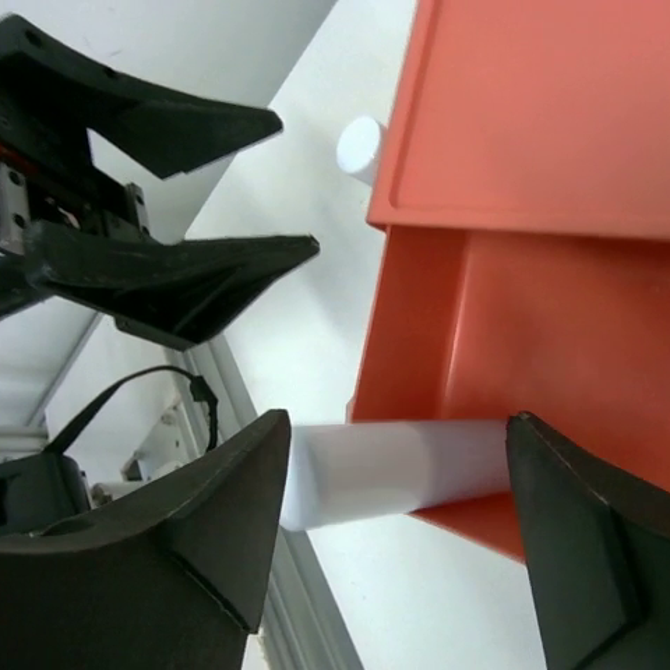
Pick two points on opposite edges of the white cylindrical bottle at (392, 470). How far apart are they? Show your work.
Physical span ≈ 3.0 cm
Edges: (390, 422), (395, 514)
Apparent span = sqrt((395 - 390)^2 + (514 - 422)^2) = 92 px
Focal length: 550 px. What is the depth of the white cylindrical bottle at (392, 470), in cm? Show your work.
Distance from the camera = focal length * physical span / apparent span = 550 * 3.0 / 92 = 17.9 cm
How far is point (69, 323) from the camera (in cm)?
72.3
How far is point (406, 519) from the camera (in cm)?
36.1
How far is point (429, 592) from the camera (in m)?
0.342
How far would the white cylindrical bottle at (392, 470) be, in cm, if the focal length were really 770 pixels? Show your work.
Distance from the camera = focal length * physical span / apparent span = 770 * 3.0 / 92 = 25.1 cm
